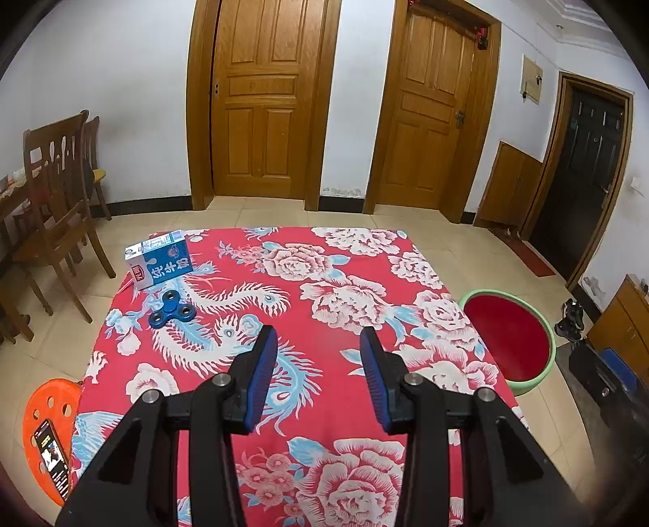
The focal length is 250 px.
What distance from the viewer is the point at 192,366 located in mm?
249

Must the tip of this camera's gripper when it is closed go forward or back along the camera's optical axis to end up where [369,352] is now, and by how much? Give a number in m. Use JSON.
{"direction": "back", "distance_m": 0.028}

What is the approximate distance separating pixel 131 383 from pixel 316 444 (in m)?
0.225

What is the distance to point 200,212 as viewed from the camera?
5.652 feet

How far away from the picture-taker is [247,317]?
0.321m

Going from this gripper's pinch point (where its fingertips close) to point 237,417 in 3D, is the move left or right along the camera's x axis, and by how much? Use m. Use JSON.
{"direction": "left", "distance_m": 0.025}

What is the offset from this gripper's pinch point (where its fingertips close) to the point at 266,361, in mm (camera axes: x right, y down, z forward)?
(-23, 5, -31)

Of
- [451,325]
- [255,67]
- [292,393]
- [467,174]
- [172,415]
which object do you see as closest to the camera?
[172,415]

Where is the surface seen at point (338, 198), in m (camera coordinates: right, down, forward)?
(0.131, -0.527, 1.838)

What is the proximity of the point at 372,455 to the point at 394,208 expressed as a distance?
2.129m

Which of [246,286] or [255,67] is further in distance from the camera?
[255,67]

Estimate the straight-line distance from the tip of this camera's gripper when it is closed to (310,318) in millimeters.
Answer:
205

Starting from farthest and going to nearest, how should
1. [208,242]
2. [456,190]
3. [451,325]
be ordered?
[456,190] > [208,242] > [451,325]

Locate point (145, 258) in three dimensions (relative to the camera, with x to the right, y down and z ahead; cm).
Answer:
(-27.1, -1.5, 31.4)

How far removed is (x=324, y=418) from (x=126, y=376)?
24.3cm

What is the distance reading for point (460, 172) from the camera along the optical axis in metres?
1.872

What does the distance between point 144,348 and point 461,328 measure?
1.486 ft

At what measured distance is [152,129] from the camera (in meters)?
1.288

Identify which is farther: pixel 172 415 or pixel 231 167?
pixel 231 167

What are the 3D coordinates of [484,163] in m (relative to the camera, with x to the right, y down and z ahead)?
(1.427, -0.921, 1.710)

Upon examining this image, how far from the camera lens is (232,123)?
160.8cm

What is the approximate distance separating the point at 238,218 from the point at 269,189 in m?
0.431

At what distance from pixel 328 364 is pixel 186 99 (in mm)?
1823

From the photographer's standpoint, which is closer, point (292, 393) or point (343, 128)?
point (292, 393)

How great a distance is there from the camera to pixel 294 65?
1.345 meters

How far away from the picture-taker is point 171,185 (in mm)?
1602

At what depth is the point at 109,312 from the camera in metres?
0.281
